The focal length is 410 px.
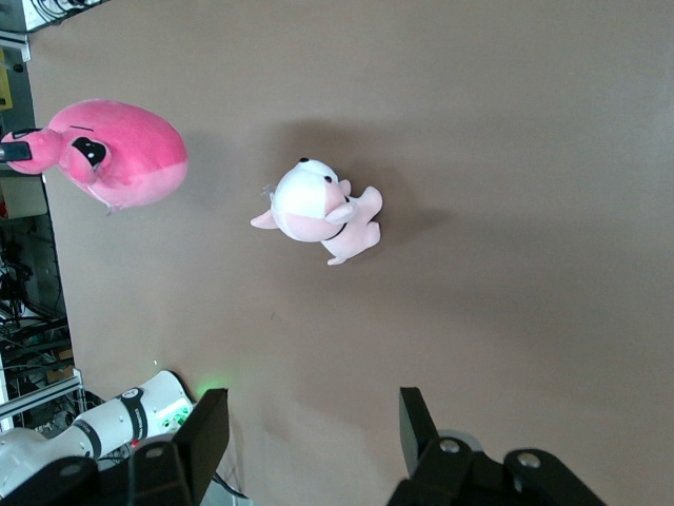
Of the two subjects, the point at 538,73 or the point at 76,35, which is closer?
the point at 538,73

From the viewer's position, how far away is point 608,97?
456 mm

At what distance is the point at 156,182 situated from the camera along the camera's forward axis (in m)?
0.615

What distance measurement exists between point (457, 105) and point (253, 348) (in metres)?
0.638

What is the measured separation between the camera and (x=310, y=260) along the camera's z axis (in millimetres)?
756

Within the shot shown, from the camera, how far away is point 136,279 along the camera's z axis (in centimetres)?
114.2

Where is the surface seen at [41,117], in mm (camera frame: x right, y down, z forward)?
(-971, -446, 1314)

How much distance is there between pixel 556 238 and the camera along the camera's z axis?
1.681ft

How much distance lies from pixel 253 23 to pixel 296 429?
0.803 metres

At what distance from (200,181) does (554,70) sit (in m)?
0.702

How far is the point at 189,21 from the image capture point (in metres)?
0.832

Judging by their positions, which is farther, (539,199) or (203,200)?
(203,200)

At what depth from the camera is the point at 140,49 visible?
94.3 cm

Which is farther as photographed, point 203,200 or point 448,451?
point 203,200

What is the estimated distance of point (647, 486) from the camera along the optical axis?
1.655 feet

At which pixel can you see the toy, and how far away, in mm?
(121, 153), 564 mm

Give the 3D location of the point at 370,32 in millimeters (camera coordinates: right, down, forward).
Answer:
(46, -333, 607)

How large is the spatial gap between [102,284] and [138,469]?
53.46 inches
